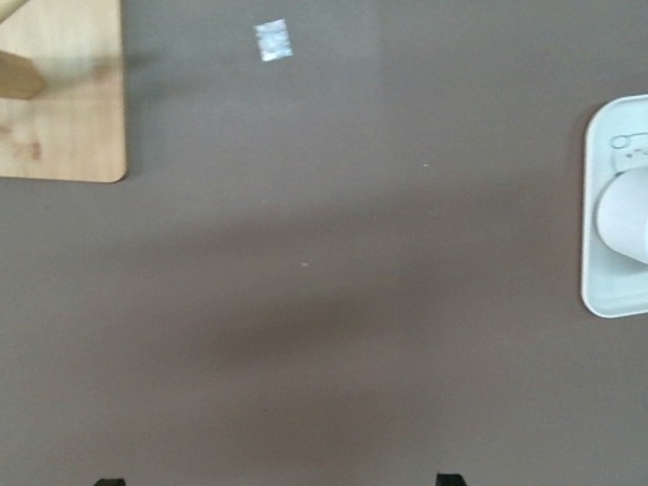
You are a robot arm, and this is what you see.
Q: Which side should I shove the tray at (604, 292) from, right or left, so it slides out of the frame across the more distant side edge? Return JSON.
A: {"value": "right"}
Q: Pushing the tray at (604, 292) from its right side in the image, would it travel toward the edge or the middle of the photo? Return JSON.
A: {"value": "the middle"}
